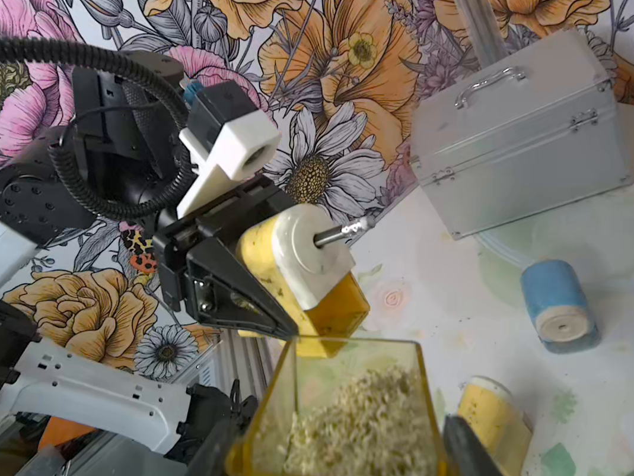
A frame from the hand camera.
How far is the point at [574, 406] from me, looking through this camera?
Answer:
Around 0.40 metres.
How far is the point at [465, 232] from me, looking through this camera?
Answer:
Around 0.62 metres.
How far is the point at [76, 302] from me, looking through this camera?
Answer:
Around 0.75 metres.
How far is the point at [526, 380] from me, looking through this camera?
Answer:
Around 0.44 metres.
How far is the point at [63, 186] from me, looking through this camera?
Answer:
Around 0.30 metres.
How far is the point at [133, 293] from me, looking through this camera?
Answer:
Around 0.78 metres.
